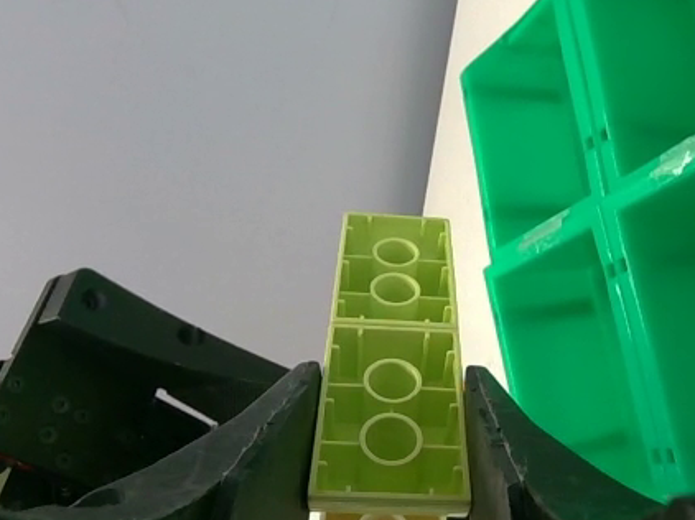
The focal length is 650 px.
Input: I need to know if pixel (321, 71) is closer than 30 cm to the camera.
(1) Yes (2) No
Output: (2)
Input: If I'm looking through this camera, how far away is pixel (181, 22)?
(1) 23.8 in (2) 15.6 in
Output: (1)
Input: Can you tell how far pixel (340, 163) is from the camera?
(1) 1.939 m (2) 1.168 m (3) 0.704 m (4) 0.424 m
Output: (3)
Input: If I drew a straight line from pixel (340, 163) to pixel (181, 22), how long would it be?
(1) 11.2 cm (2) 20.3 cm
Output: (2)
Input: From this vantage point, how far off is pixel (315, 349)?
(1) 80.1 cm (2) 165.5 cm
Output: (1)
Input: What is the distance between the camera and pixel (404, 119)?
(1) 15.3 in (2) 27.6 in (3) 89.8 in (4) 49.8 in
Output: (2)
